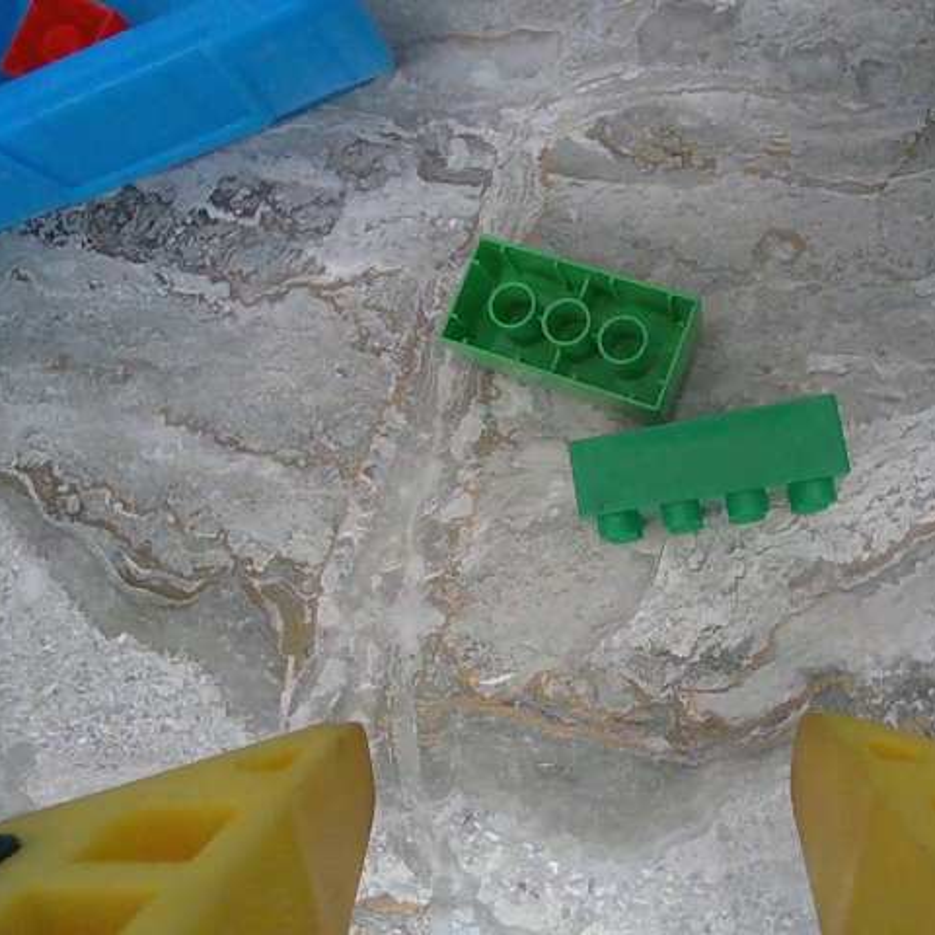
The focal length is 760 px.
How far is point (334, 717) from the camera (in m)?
0.219
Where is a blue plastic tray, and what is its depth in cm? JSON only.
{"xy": [203, 73], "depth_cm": 20.7}
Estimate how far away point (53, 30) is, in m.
0.245
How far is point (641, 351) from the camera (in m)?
0.196
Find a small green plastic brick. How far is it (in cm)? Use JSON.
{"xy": [600, 336], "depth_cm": 19.8}
